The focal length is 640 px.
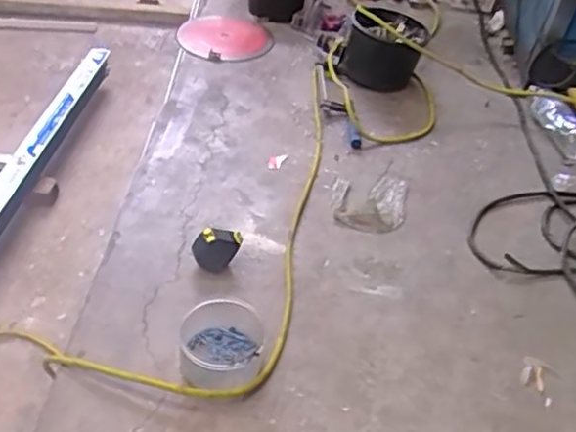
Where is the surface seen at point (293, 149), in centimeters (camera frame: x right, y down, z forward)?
(1.1, -13.0, 124.2)

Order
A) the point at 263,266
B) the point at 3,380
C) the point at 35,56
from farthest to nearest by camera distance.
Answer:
1. the point at 35,56
2. the point at 3,380
3. the point at 263,266

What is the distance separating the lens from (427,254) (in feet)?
3.37

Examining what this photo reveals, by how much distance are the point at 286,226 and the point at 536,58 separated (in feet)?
2.35

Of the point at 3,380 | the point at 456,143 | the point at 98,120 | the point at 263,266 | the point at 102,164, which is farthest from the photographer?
the point at 98,120

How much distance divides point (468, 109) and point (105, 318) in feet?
2.83

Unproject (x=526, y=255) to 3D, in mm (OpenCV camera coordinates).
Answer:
(374, 62, 1023)

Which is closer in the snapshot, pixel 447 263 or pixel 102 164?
pixel 447 263

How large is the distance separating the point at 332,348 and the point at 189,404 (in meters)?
0.21

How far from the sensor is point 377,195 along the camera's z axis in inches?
44.60

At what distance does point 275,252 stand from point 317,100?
50.0cm

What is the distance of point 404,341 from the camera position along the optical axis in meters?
0.90

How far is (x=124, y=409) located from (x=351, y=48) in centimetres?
105.8

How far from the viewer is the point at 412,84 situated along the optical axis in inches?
58.21

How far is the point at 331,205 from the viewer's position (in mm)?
1112

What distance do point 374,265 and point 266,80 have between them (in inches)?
24.29

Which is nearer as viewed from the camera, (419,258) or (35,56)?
(419,258)

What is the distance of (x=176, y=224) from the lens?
41.34 inches

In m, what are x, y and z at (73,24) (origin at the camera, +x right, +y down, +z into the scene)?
(-0.771, -0.689, 2.262)

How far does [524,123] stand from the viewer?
133.9 cm

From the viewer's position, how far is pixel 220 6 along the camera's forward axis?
1.81 meters

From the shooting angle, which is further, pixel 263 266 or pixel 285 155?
pixel 285 155

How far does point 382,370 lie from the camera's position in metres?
0.86
